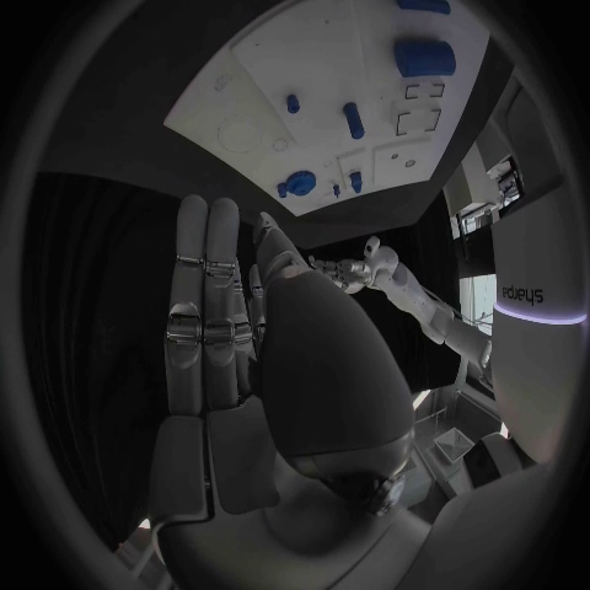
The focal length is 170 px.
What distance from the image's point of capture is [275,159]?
23.6cm

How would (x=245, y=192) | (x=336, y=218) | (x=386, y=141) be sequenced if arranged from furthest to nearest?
(x=336, y=218) > (x=245, y=192) > (x=386, y=141)

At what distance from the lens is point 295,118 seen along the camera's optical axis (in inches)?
6.23

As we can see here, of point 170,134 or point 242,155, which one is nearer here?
point 170,134

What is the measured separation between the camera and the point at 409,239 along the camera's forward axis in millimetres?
1135

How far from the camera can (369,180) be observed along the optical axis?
1.032 ft

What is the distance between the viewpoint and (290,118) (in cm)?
15.7

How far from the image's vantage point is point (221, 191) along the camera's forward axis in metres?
0.291

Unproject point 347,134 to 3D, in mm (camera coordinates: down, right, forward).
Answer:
(-192, 85, 195)

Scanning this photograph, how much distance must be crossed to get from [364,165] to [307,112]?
0.558 feet

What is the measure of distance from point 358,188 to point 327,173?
7.2 cm

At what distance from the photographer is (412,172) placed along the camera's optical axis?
0.275 metres

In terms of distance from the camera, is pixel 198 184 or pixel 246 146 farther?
pixel 198 184

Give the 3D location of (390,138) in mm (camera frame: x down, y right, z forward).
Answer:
(-206, 164, 196)

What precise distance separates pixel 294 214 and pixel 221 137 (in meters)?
0.296

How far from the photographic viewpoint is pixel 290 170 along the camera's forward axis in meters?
0.270

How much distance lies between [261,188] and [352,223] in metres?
0.396

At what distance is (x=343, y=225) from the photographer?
1.958 feet

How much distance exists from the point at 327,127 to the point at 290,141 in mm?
58

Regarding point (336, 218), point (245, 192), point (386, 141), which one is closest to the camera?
point (386, 141)

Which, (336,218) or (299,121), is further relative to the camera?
(336,218)

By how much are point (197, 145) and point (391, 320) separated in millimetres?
1461

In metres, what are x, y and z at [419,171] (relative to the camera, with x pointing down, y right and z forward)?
(-0.223, 0.293, 0.267)
